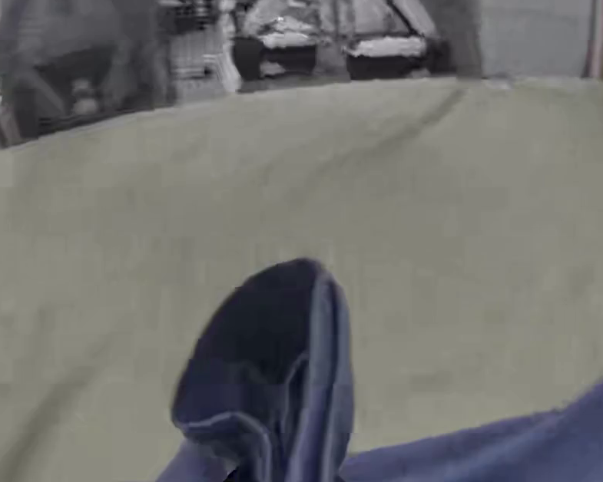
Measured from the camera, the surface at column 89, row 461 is 199 millimetres away.
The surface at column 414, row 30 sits 2768 millimetres from the camera.
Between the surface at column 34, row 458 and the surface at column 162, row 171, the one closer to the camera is the surface at column 34, row 458.
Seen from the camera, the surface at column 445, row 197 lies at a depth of 429 millimetres.
